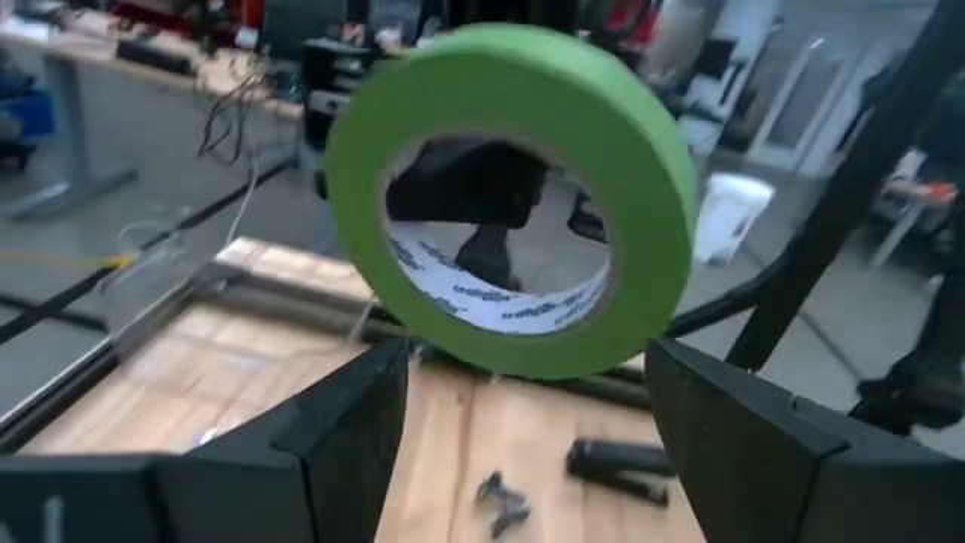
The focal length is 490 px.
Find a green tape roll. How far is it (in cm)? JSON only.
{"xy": [510, 82], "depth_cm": 12.4}
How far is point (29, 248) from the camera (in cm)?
198.7
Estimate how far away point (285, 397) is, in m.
0.546
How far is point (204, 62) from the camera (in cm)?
200.4
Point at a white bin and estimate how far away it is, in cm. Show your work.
Location: (739, 196)
Endpoints: (720, 262), (744, 175)
Size in pixels = √((744 − 720)² + (262 − 175)²) = 90 px
Actual size ≈ 63.7 cm
Distance = focal length × actual size / size in pixels = 490 × 63.7 / 90 = 346.8 cm
